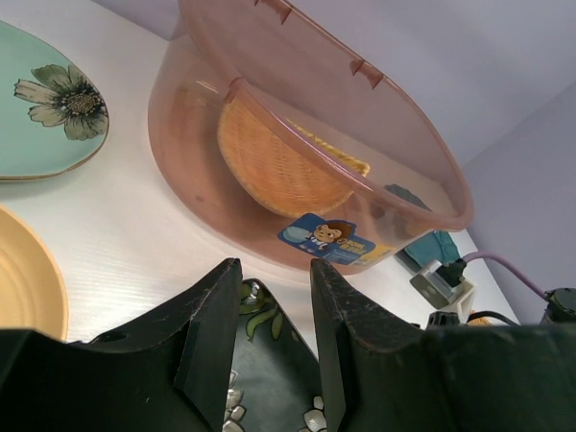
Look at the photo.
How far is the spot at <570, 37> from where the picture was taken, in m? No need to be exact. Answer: About 0.71 meters.
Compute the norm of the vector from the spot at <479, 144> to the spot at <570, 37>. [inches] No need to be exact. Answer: About 10 inches.
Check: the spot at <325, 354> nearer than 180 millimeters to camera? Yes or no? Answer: Yes.
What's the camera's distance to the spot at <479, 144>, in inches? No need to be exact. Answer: About 35 inches.
